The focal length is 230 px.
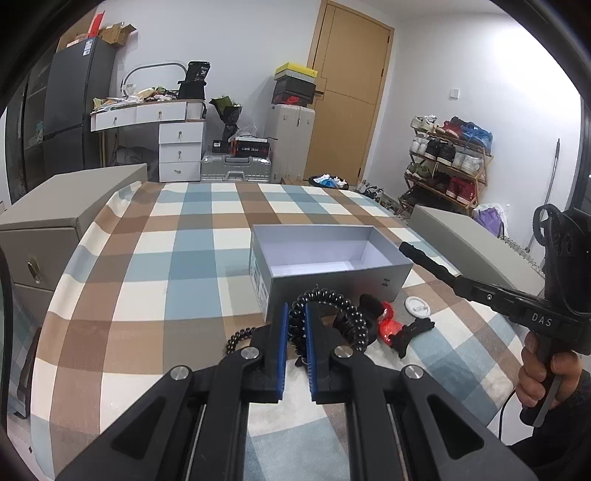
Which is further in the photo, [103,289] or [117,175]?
[117,175]

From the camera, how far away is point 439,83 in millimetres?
1270

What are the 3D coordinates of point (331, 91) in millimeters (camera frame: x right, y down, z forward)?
(352, -1594, 1828)

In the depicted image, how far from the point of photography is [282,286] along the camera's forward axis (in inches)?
7.92

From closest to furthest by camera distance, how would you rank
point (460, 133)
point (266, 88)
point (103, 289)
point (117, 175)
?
point (103, 289), point (117, 175), point (460, 133), point (266, 88)

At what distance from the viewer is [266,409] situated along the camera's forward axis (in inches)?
5.81

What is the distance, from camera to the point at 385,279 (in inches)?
9.61

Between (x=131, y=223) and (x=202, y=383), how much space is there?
389mm

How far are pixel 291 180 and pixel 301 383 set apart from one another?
5.316 feet

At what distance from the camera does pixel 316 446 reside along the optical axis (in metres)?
0.126

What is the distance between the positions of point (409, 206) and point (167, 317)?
178.9cm

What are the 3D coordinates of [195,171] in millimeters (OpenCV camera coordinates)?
(-751, -608, 1517)

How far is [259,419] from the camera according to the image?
0.140 meters

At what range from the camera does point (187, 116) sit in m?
1.275

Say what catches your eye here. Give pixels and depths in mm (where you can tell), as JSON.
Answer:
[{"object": "open grey box", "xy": [369, 281], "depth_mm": 237}, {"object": "table", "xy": [185, 266], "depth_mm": 271}, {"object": "black spiral hair tie", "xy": [338, 305]}]

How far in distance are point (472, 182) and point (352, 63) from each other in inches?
66.13

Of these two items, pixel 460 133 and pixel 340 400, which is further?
pixel 460 133

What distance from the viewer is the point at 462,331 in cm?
24.9
